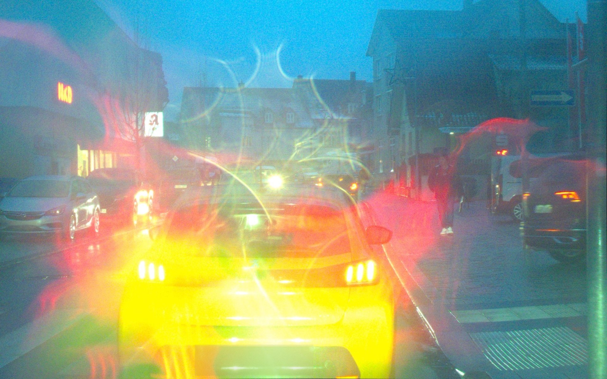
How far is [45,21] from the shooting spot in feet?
227

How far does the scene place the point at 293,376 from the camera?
5.97 metres

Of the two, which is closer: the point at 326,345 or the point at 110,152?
the point at 326,345

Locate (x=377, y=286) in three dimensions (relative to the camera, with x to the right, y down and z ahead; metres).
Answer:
(0.44, 0.58, 6.26)

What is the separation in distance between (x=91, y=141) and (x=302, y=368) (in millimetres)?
37278

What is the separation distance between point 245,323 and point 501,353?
362 cm

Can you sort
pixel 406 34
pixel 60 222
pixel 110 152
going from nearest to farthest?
pixel 60 222
pixel 110 152
pixel 406 34

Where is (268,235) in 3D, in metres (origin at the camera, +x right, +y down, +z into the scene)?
(-0.19, 0.29, 6.38)

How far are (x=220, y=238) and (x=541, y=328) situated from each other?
4987 mm

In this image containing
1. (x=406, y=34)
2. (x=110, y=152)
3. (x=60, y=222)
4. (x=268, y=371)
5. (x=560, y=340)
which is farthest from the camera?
(x=406, y=34)

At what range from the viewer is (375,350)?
6.09 meters

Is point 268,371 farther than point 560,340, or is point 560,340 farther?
point 560,340

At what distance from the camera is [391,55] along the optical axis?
79.2 m

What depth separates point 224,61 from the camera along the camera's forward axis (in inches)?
238

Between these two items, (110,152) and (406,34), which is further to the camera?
(406,34)

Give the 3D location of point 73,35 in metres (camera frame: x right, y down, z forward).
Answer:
(-14.61, -9.58, 69.45)

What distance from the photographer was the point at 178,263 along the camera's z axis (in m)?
6.24

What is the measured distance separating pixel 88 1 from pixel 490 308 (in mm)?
61570

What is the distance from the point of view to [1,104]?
116ft

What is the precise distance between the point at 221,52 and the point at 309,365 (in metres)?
1.78

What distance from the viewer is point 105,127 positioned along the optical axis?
4220 cm

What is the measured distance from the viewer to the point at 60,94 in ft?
123

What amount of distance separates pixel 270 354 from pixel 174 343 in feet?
1.79
